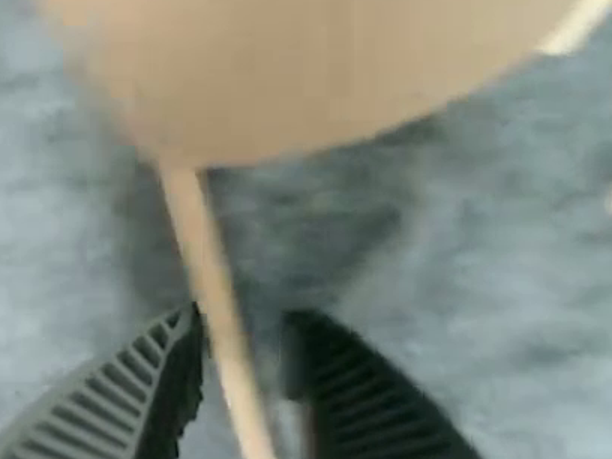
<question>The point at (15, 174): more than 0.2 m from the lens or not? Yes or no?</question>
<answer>no</answer>
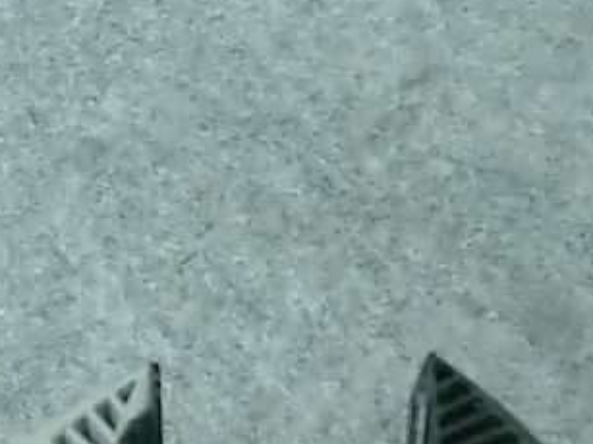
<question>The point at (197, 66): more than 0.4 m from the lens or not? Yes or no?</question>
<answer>no</answer>
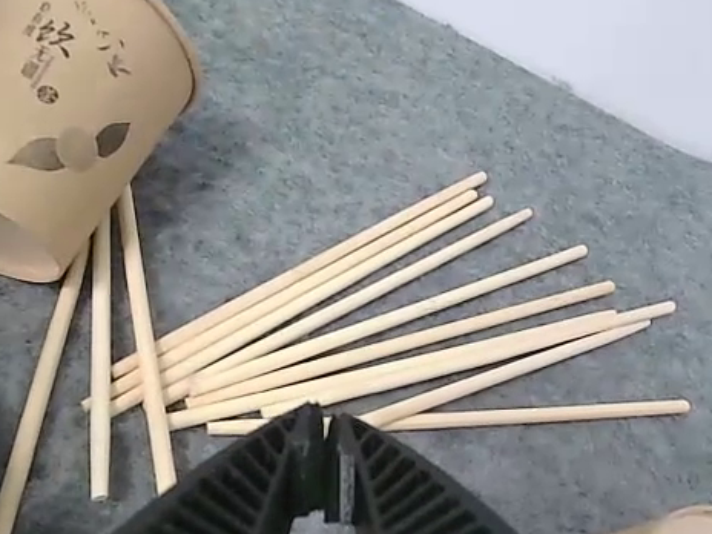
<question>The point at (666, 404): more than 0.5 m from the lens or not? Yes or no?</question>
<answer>no</answer>
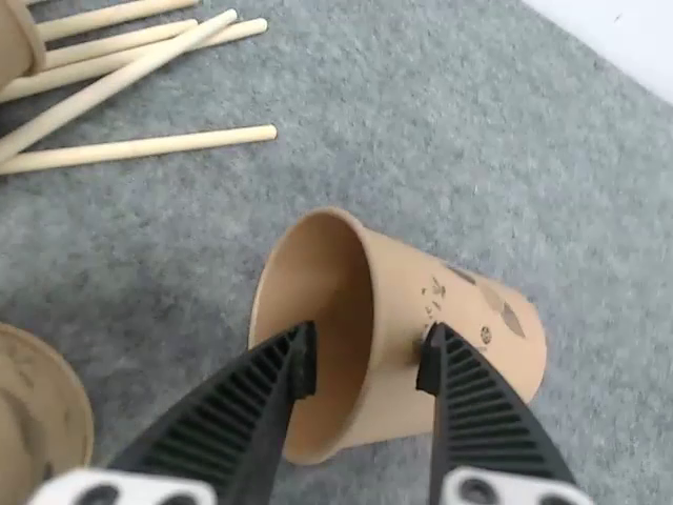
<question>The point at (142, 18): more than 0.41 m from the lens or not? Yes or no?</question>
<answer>no</answer>
